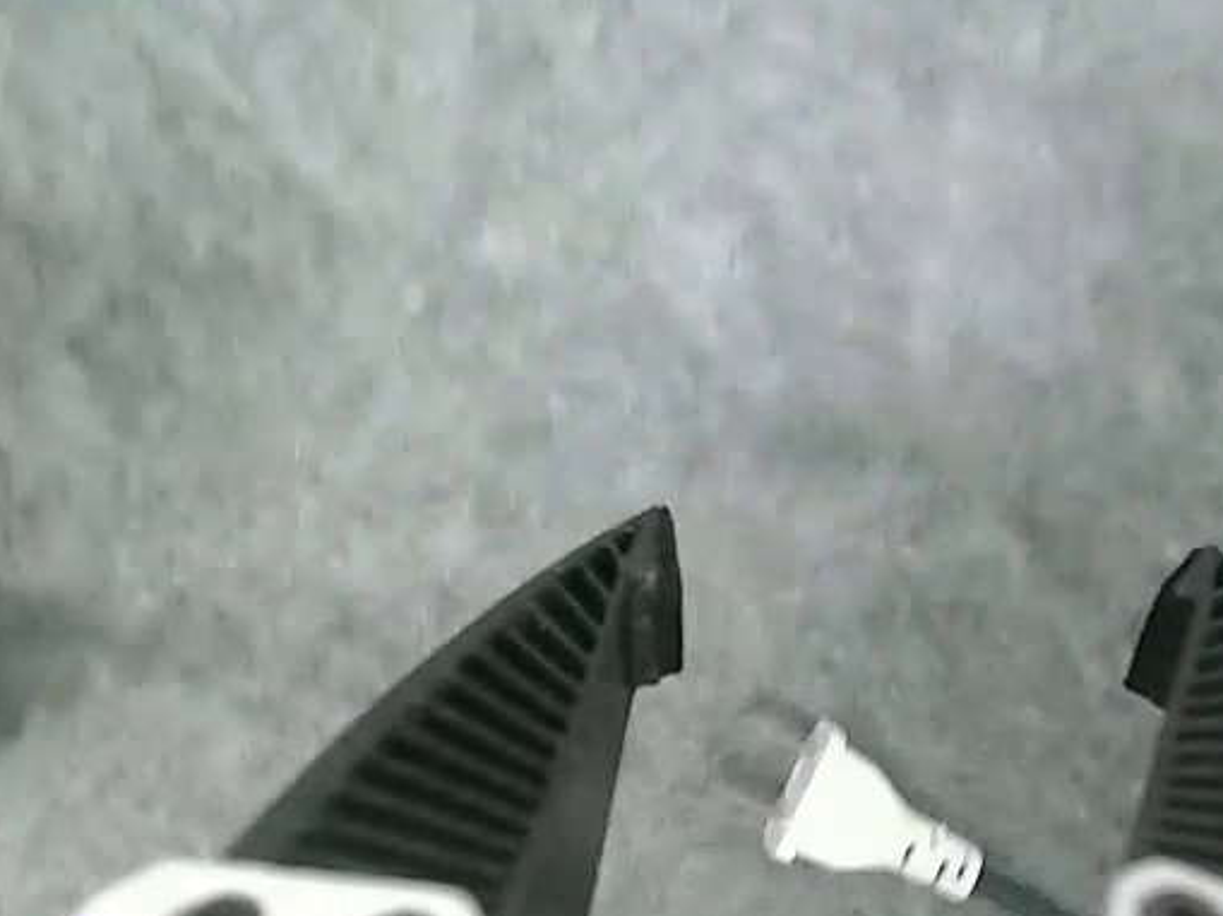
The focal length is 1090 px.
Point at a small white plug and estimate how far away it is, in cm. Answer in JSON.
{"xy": [839, 818], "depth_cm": 20.0}
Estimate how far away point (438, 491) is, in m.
0.21
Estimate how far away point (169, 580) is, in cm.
20.2
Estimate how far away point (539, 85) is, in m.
0.22
